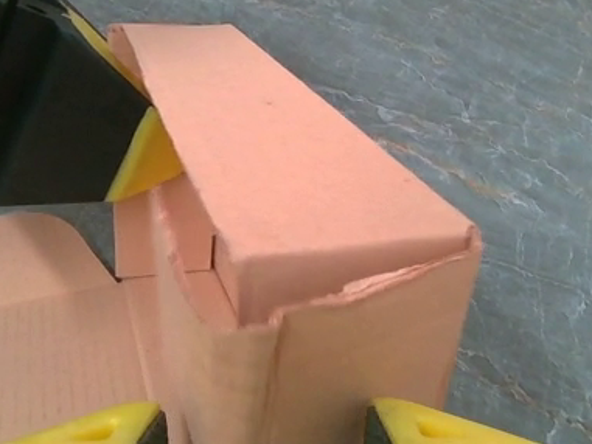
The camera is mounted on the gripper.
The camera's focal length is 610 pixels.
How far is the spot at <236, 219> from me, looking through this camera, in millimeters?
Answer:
91 mm.
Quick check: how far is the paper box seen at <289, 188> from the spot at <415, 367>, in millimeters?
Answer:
35 mm.
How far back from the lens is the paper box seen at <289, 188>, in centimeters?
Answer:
10.2 cm.
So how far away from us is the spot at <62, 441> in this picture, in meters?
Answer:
0.075 m.
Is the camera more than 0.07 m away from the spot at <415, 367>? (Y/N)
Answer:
Y.
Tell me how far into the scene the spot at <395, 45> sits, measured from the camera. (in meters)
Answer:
0.385 m.
